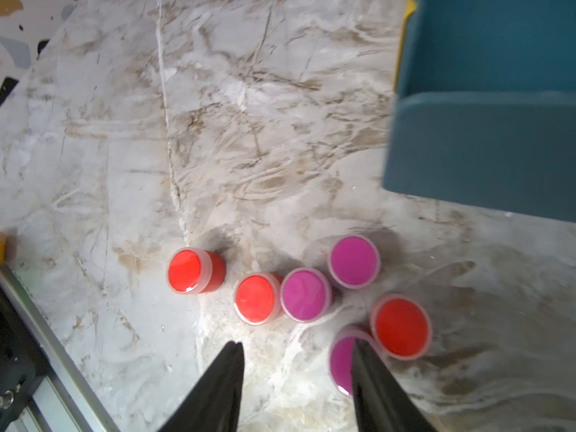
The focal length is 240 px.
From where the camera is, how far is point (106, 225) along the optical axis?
268 mm

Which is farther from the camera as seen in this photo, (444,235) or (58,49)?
(58,49)

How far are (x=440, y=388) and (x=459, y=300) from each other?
0.181ft

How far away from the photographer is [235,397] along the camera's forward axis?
87 millimetres

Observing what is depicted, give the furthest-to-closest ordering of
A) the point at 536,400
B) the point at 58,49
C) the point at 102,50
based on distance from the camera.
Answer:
the point at 58,49 → the point at 102,50 → the point at 536,400

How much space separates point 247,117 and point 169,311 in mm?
188

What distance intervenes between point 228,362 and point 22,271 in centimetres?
35.0

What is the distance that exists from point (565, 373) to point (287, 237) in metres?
0.195

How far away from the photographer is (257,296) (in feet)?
0.552

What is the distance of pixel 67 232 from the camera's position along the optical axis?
0.282 m

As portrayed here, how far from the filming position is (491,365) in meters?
0.150

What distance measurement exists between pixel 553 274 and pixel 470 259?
47 mm

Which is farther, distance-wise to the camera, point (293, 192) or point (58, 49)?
point (58, 49)

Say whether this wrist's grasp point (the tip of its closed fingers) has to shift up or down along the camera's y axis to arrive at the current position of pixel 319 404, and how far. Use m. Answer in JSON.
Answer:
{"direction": "down", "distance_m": 0.075}

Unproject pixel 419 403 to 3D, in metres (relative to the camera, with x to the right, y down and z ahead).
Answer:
(0.087, 0.115, 0.156)

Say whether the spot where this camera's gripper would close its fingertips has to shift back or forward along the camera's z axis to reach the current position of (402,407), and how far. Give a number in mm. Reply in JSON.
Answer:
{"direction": "back", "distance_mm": 34}

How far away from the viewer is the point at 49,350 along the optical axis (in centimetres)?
25.0

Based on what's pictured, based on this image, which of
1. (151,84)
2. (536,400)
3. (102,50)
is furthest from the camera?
(102,50)

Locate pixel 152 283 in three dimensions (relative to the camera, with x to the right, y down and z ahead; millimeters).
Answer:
(-128, 60, 236)

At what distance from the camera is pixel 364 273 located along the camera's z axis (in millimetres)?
153

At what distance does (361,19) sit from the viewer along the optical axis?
23.9 centimetres

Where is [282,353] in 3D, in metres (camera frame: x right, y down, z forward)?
(-0.004, 0.099, 0.188)

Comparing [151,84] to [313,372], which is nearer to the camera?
[313,372]

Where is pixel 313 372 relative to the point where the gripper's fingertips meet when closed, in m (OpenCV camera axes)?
(0.015, 0.058, 0.083)

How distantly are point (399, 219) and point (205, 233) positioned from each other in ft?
0.563

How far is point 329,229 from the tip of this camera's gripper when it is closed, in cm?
11.5

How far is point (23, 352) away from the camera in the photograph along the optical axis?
0.246 m
